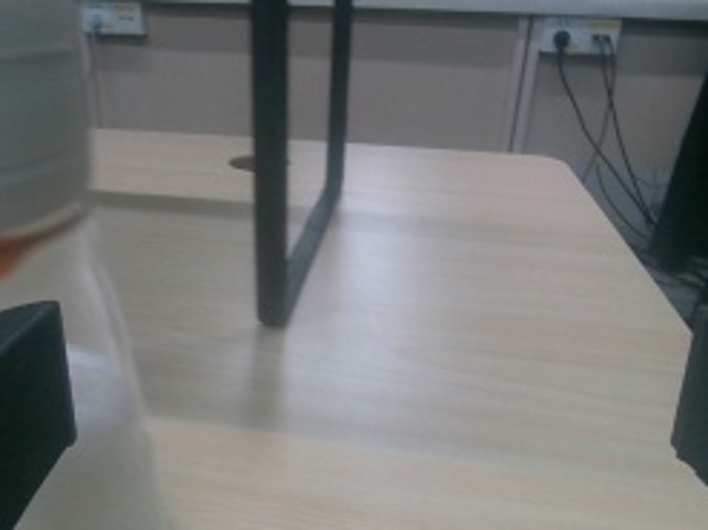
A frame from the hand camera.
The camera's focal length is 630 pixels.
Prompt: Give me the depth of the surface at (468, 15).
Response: Roughly 1530 mm from the viewpoint.

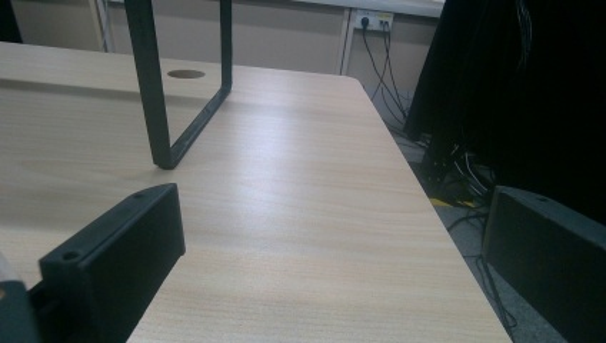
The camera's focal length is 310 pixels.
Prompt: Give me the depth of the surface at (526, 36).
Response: Roughly 981 mm from the viewpoint.

